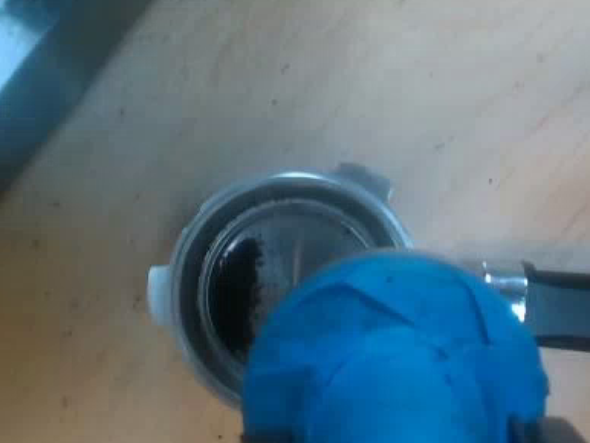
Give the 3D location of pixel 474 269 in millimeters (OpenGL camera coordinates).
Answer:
(50, -13, -255)

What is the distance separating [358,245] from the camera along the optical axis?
0.747 ft

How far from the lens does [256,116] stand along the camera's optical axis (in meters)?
0.260

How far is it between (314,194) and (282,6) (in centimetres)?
6.9

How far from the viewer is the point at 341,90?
0.863 feet

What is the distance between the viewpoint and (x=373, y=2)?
0.267m

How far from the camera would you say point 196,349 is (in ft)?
0.715

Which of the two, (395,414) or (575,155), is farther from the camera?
(575,155)

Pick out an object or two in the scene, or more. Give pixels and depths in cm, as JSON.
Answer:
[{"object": "blue tamper", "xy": [392, 404], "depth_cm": 11.3}]

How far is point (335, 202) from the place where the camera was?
221 mm

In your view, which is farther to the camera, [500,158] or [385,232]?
[500,158]

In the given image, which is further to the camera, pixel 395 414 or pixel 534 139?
pixel 534 139

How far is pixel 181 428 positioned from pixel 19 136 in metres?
0.085

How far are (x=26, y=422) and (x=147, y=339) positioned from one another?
37 millimetres

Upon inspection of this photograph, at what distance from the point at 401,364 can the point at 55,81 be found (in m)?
0.129

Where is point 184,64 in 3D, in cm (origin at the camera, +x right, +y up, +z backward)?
(-3.0, 4.2, -25.9)

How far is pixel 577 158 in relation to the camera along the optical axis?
0.267 m

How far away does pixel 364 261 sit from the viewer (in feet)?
0.490
